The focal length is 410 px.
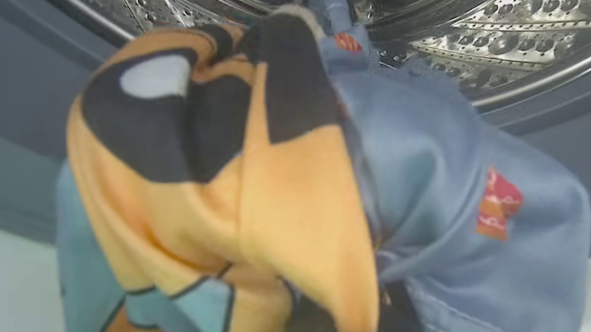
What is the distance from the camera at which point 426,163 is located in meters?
0.070

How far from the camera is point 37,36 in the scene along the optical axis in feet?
0.409

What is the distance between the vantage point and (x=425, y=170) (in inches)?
2.76

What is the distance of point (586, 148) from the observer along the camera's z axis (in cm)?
13.8

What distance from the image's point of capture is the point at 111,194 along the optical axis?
0.247ft

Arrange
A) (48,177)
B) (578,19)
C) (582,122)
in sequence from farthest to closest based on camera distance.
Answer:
(578,19) > (582,122) > (48,177)

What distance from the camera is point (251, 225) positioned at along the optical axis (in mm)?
67

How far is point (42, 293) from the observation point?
12.7cm

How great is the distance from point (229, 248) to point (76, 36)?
10.4 cm

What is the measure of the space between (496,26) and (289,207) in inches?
14.97

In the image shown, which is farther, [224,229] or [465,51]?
[465,51]

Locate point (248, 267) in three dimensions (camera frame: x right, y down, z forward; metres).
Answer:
(-0.008, 0.018, 0.072)

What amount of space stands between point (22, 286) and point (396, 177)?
111 millimetres

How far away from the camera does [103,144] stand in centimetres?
7.6

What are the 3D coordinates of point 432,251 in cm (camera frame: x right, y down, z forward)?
(2.6, 1.6, 7.5)

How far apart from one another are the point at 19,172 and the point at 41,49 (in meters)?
0.042

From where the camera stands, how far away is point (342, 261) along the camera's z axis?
0.067 m

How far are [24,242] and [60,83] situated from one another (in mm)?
42

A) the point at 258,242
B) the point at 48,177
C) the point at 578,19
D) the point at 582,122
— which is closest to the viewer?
the point at 258,242

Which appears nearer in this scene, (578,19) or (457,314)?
(457,314)

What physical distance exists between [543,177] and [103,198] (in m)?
0.087

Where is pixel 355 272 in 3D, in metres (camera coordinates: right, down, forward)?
(0.010, 0.018, 0.067)

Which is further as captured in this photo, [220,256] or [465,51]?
[465,51]
